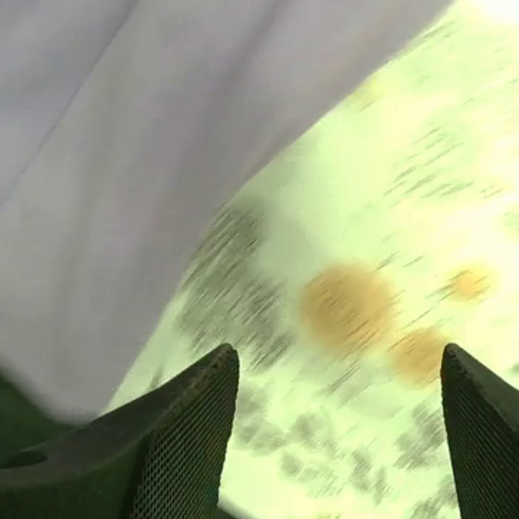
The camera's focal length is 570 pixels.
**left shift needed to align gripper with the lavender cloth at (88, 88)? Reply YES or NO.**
YES

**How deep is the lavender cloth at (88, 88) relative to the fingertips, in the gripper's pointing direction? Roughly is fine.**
Around 10 centimetres

